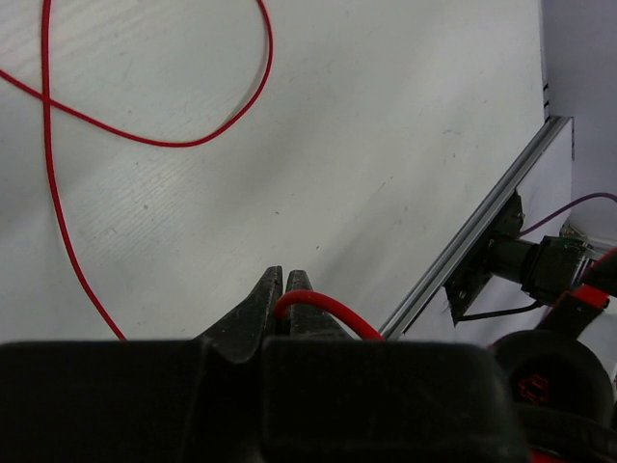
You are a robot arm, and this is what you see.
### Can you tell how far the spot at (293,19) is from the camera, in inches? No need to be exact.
roughly 11 in

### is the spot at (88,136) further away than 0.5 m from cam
no

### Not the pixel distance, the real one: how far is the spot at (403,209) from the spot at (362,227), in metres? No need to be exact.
roughly 0.07 m

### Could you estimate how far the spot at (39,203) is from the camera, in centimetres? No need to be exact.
roughly 21 cm

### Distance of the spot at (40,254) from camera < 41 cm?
yes

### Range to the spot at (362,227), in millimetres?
roughly 383 mm

